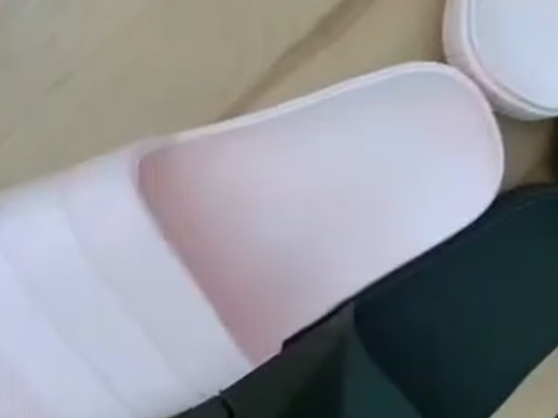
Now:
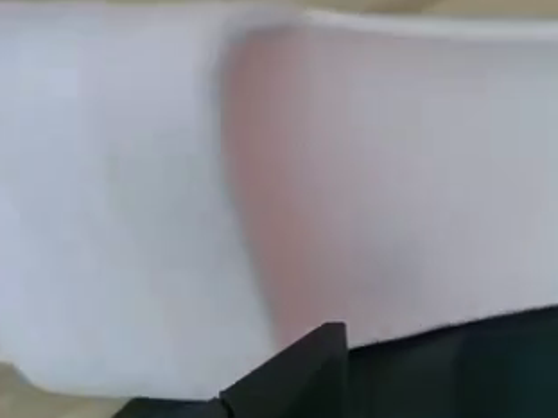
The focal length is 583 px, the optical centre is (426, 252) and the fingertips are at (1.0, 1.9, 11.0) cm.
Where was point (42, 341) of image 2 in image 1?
[84, 405]
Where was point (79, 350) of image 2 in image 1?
[110, 401]
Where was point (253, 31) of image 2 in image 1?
[144, 159]
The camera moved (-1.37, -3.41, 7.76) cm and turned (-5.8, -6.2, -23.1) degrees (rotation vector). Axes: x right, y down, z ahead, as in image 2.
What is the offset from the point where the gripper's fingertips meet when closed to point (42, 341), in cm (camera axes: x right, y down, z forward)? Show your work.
Match in image 1: (84, 405)
Lens distortion: small
With the camera's turn undone = (84, 405) rotated by (5.8, 6.2, 23.1) degrees = (147, 214)
Disparity in y = 214 − 341 = -127 px
Pixels from centre = 214 − 252 = -38 px
Depth = (focal length × move down − pixels from centre × move ahead) ÷ disparity = (583 × (-3.41) − (-38) × 7.76) ÷ (-127) = (-1988.03 − (-294.88)) ÷ (-127) = -1693.15 ÷ (-127) = 13.3 cm
Right of the camera = (x − centre x) × depth ÷ focal length = (42 − 426) × 13.3 ÷ 583 = -8.8 cm
Down from the camera = (y − centre y) × depth ÷ focal length = (341 − 252) × 13.3 ÷ 583 = 2.0 cm
Offset = (right, down, depth) − fingertips = (-8.8, 2.0, 13.3) − (1.0, 1.9, 11.0) = (-9.8, 0.1, 2.3) cm
Between the fingers? no
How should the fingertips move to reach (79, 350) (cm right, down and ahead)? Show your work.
Match in image 1: (110, 401)
Lens distortion: small
With the camera's turn undone = (110, 401) rotated by (5.8, 6.2, 23.1) degrees = (169, 220)
Disparity in y = 220 − 350 = -130 px
Pixels from centre = 220 − 252 = -32 px
Depth = (focal length × move down − pixels from centre × move ahead) ÷ disparity = (583 × (-3.41) − (-32) × 7.76) ÷ (-130) = (-1988.03 − (-248.32)) ÷ (-130) = -1739.71 ÷ (-130) = 13.4 cm
Right of the camera = (x − centre x) × depth ÷ focal length = (79 − 426) × 13.4 ÷ 583 = -8.0 cm
Down from the camera = (y − centre y) × depth ÷ focal length = (350 − 252) × 13.4 ÷ 583 = 2.3 cm
Offset = (right, down, depth) − fingertips = (-8.0, 2.3, 13.4) − (1.0, 1.9, 11.0) = (-9.0, 0.4, 2.4) cm
Between the fingers? no
